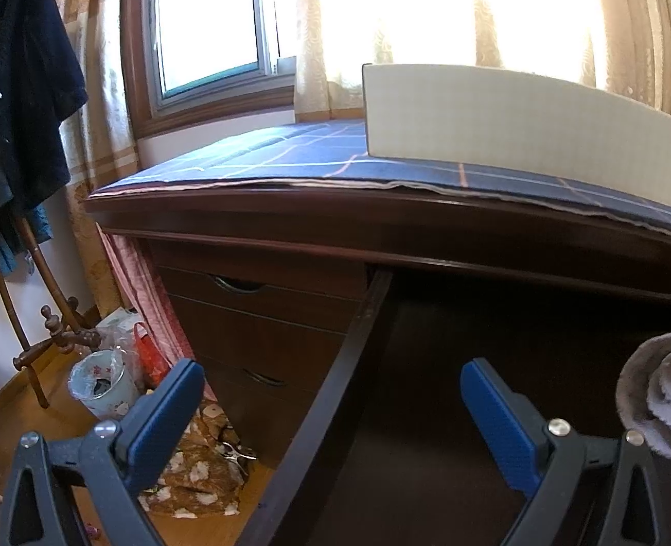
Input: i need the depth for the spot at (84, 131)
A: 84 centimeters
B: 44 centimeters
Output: A
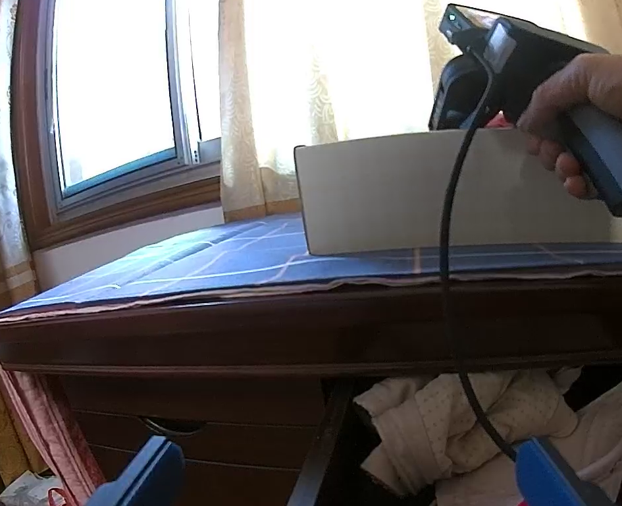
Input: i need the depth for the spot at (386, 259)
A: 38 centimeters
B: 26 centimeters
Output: B
